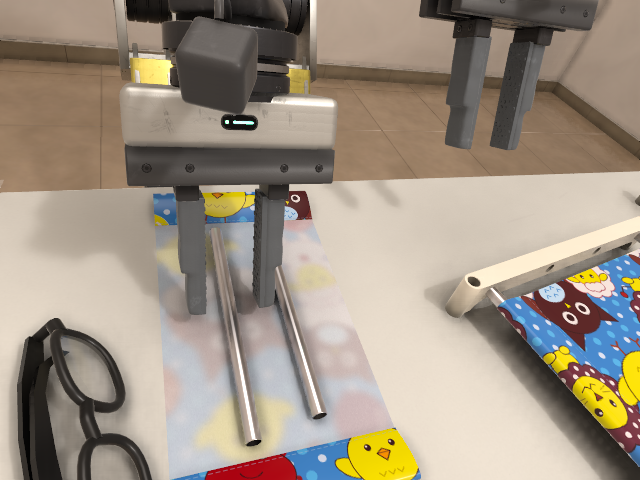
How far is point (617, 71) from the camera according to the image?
2.581 meters

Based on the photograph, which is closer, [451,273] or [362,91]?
[451,273]

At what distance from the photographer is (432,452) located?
26.2 cm

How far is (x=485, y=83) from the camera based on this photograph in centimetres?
274.7

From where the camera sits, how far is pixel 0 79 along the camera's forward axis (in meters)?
1.719

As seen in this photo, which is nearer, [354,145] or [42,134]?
[42,134]

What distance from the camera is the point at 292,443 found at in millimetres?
248

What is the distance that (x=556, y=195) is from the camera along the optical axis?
0.511 metres

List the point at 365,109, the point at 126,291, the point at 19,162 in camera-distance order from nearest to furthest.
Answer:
1. the point at 126,291
2. the point at 19,162
3. the point at 365,109

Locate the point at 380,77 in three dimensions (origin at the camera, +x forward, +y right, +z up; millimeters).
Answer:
(2473, 341, 916)

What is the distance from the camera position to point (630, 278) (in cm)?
38.2

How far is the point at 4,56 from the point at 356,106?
154.7 cm

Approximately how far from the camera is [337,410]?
0.268 metres

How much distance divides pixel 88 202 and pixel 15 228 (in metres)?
0.052

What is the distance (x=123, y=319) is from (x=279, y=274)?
0.108 m

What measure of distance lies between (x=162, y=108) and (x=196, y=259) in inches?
3.45

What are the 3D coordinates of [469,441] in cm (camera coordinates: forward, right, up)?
(27.2, 9.3, -12.5)

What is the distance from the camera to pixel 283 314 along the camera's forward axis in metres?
0.302

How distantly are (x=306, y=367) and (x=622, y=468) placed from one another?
0.700 feet

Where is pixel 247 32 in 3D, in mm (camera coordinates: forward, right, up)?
(155, -26, 73)

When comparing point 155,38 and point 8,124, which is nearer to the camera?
point 8,124

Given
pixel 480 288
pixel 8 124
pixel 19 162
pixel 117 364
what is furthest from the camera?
pixel 8 124

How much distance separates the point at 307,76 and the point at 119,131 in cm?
111.7
